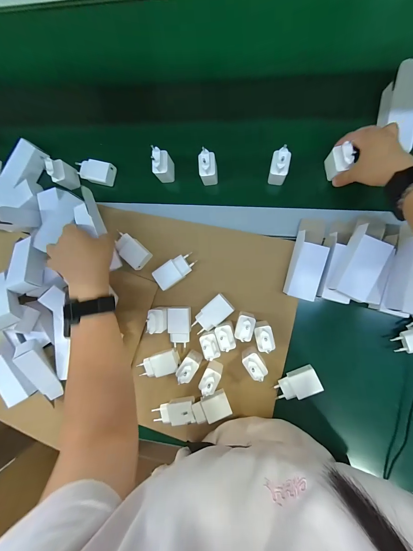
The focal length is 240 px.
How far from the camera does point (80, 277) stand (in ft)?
1.013

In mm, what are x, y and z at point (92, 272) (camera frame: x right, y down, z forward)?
(-154, -4, 322)

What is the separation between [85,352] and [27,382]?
8.71 inches

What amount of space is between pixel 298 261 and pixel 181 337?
240 millimetres

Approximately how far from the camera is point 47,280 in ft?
1.410

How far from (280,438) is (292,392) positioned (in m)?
0.078

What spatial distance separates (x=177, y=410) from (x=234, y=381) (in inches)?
4.43

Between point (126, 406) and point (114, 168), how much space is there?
418mm

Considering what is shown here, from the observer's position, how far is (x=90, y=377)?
11.41 inches

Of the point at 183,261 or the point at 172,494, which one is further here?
the point at 183,261

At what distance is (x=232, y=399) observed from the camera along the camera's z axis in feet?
1.425

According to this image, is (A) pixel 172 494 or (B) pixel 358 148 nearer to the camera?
(A) pixel 172 494

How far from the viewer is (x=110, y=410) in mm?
279

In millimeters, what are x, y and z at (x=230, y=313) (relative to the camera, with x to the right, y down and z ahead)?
(40, 63, 402)

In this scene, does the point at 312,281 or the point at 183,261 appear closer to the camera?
the point at 312,281

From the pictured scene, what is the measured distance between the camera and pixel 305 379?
39.1cm

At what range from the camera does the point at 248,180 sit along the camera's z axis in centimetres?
47.1

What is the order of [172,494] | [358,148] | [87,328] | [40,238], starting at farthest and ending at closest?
[40,238]
[358,148]
[87,328]
[172,494]

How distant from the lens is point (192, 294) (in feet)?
1.532

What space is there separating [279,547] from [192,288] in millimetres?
357

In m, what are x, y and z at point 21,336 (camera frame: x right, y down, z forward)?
(-0.347, 0.114, 0.447)

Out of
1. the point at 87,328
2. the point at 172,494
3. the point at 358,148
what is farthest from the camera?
the point at 358,148

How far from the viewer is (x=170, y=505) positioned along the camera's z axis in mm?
174
